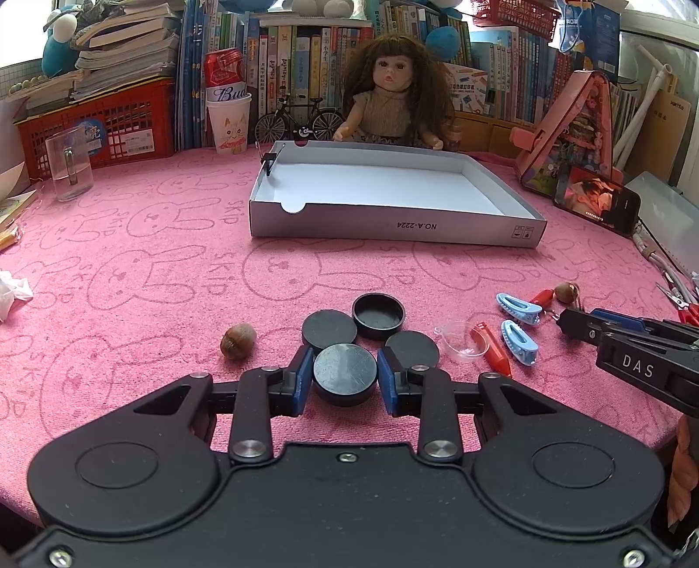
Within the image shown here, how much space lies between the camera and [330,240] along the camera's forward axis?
29.5 cm

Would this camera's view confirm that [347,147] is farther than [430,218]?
Yes

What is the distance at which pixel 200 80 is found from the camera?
463mm

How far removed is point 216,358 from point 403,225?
0.197 meters

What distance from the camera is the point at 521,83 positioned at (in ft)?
1.898

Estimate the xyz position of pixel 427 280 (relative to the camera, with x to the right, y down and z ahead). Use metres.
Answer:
(0.065, 0.004, 0.259)

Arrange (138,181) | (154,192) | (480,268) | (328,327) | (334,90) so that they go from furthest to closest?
(334,90) → (138,181) → (154,192) → (480,268) → (328,327)

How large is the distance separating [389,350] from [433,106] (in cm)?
47.6

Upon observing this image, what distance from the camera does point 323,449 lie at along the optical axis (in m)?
0.061

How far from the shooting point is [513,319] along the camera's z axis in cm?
23.1

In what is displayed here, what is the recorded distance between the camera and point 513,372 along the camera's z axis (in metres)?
0.188

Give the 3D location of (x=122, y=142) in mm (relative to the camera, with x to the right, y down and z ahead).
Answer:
(-427, -253, 471)

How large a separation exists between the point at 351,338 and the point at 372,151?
36.2cm

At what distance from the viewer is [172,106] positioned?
482mm

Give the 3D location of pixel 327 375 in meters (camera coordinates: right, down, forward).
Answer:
(-0.009, 0.047, 0.147)

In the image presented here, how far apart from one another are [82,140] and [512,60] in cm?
83.9

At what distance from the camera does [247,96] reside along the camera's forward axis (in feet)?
1.534

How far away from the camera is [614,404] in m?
0.162

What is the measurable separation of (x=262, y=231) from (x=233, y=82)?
323 millimetres

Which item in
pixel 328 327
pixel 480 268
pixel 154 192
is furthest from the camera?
pixel 154 192

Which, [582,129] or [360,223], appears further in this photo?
[582,129]

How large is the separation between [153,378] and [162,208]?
243 mm

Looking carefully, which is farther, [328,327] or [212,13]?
[212,13]
